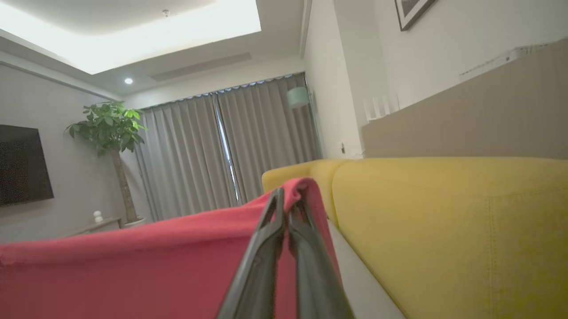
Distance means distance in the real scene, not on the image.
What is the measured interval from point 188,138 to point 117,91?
128.1cm

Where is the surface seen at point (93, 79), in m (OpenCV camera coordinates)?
(-2.576, -1.323, 2.858)

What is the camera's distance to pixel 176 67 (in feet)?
9.878

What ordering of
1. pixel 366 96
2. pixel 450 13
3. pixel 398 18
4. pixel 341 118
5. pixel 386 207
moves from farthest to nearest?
pixel 341 118 > pixel 366 96 > pixel 398 18 > pixel 450 13 > pixel 386 207

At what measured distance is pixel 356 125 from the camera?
1.601 meters

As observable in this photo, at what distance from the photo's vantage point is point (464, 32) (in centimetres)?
86.2

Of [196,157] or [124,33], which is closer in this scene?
[124,33]

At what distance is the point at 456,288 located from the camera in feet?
1.205

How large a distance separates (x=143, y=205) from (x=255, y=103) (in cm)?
237.2

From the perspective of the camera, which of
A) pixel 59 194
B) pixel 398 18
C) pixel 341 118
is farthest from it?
pixel 59 194

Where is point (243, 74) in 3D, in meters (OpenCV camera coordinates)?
(-0.632, -1.594, 3.356)

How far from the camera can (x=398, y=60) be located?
1377 mm

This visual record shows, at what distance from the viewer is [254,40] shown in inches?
108.49

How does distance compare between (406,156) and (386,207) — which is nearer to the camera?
(386,207)

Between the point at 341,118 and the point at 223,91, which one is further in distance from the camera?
the point at 223,91

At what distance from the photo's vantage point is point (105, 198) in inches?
108.53

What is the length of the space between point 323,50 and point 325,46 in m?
0.123

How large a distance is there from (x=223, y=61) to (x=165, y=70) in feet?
2.698

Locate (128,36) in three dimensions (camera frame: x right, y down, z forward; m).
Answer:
(-1.819, -1.639, 2.463)

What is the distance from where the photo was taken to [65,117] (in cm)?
243.7

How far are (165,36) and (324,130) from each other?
2241mm

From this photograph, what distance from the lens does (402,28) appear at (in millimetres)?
1203

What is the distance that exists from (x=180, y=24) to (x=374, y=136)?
8.341 ft
